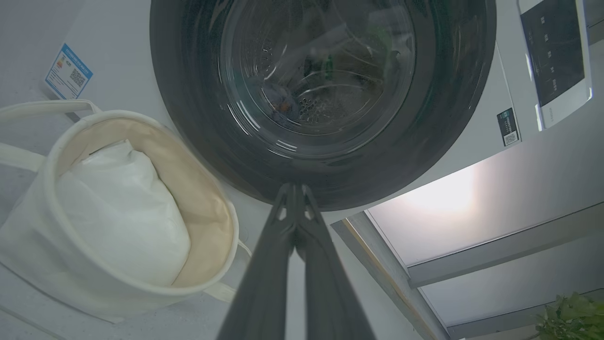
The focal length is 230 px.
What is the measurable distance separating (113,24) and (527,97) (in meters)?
0.652

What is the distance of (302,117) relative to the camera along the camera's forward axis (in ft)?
1.409

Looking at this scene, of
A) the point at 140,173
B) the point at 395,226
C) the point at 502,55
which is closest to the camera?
the point at 502,55

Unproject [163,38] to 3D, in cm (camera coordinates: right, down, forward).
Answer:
(-20.0, -18.4, 33.2)

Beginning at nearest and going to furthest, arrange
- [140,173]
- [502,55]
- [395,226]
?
[502,55] → [140,173] → [395,226]

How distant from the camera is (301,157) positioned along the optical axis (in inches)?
17.06

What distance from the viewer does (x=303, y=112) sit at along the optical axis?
0.424m

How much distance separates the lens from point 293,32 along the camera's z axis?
0.360m

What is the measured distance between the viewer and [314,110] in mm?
419

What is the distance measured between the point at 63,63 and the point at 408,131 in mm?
631

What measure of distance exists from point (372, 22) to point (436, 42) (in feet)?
0.305

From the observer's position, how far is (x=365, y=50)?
1.159 ft

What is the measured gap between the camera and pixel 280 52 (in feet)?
1.244

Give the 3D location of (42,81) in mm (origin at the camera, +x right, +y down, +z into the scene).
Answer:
(-524, -167, 442)

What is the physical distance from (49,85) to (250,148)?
43.5cm

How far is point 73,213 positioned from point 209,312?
37.8cm

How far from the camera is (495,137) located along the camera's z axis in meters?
0.371

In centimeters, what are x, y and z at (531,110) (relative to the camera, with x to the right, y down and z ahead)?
(34.6, -8.1, 33.2)

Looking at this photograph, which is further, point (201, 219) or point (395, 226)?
point (395, 226)

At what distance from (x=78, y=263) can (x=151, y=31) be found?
32.2cm

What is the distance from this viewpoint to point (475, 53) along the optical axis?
28.1cm
